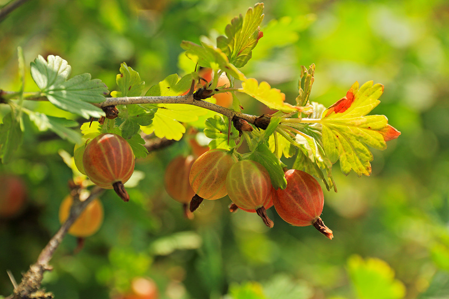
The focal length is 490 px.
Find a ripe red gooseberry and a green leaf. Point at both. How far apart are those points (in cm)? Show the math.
Ripe red gooseberry: at (301, 202), depth ≈ 15.4 cm
Green leaf: at (356, 128), depth ≈ 15.9 cm
Gap across the image ≈ 3.0 cm
Depth gap = 15.9 - 15.4 = 0.5 cm
Straight-line distance = √(gap across the image² + depth gap²) = √(3.0² + 0.5²) = 3.0 cm
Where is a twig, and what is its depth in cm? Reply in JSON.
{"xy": [179, 100], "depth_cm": 15.3}
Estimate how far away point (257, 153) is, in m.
0.158
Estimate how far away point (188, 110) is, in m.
0.169
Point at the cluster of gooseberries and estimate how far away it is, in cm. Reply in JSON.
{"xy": [245, 188], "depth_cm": 14.8}
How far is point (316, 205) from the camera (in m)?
0.157
